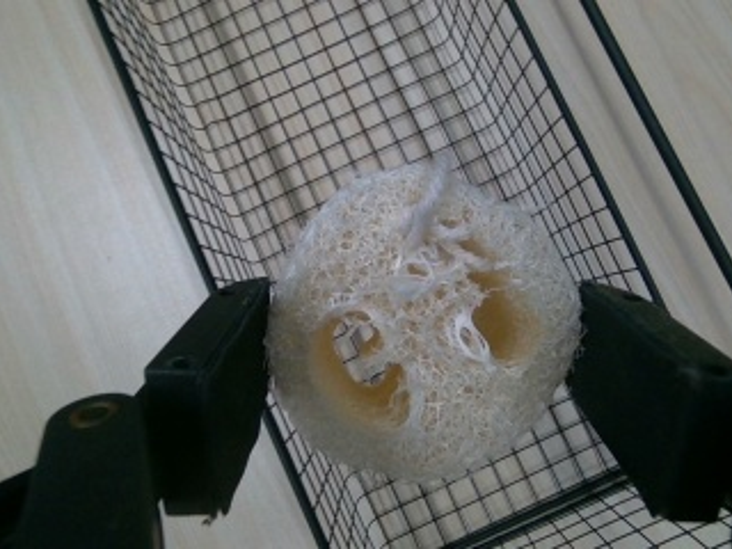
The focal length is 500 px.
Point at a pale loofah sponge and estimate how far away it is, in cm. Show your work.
Pixel: (422, 341)
Opposite edges: (337, 458), (496, 204)
Size in the image = √((496 − 337)² + (458 − 204)²) = 300 px
Actual size ≈ 5.1 cm
Distance = focal length × actual size / size in the image = 500 × 5.1 / 300 = 8.5 cm
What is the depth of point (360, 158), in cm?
26.3
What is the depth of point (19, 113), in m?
0.273
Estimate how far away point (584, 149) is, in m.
0.186
